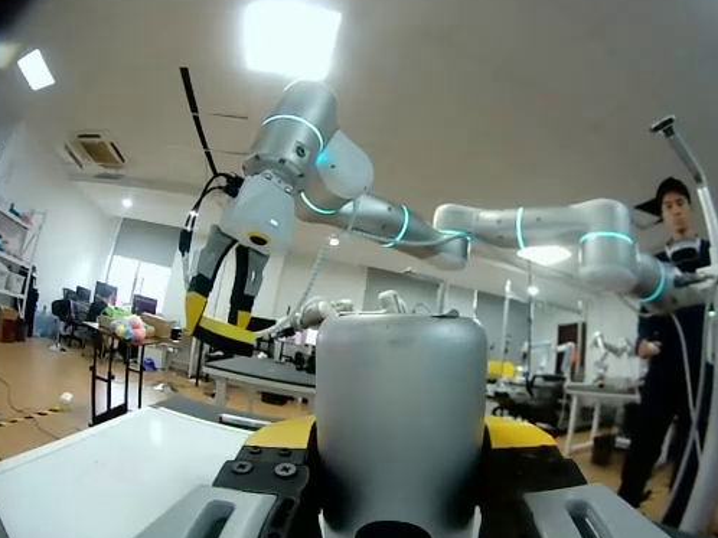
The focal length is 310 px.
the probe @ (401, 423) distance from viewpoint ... 66 millimetres
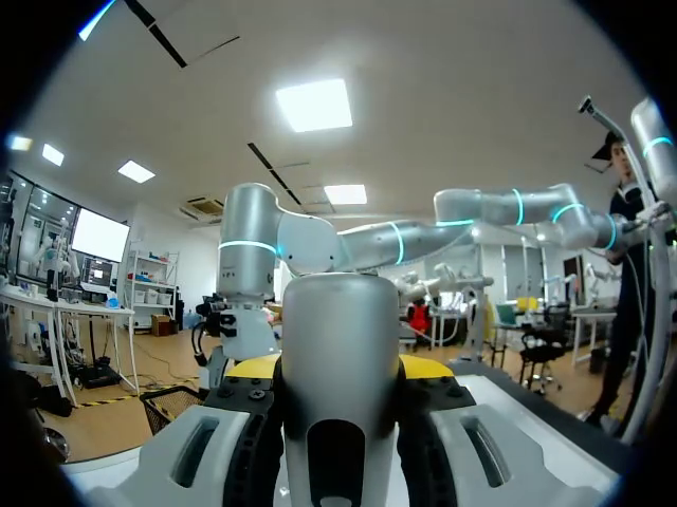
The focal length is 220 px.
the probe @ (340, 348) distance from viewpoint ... 77 millimetres
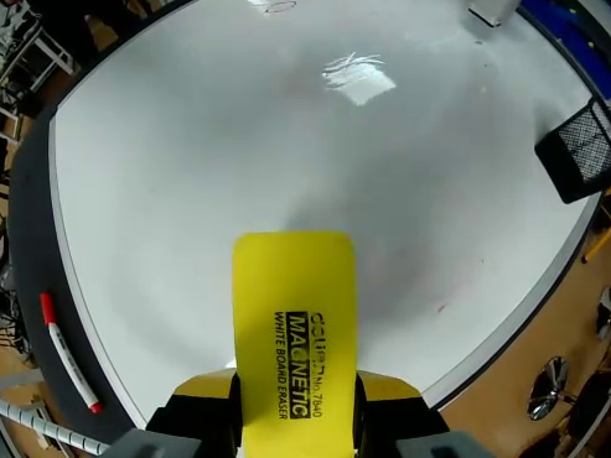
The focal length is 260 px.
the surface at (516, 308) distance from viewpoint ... 159 millimetres
